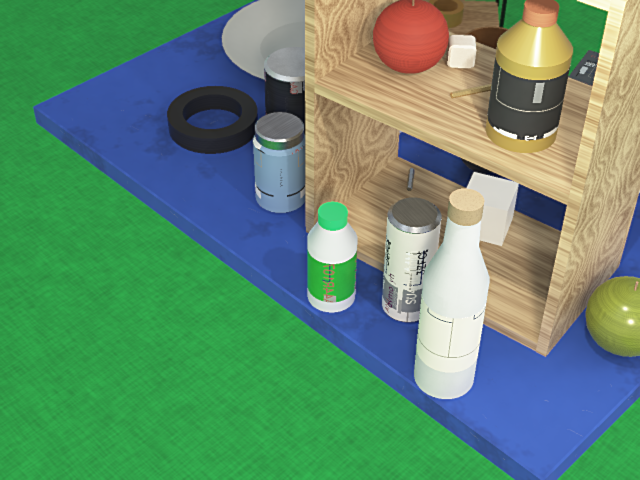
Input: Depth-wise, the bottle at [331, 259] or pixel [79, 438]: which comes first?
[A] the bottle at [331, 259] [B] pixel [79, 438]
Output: [A] the bottle at [331, 259]
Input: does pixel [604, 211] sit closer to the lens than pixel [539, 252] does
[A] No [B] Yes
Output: [B] Yes
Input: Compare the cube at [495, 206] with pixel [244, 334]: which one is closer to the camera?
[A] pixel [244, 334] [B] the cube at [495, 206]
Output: [B] the cube at [495, 206]
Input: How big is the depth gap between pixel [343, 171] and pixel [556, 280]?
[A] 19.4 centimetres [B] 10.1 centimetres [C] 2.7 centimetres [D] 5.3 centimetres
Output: [A] 19.4 centimetres
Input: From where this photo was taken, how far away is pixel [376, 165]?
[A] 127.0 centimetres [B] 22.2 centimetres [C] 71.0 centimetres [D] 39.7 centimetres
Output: [A] 127.0 centimetres
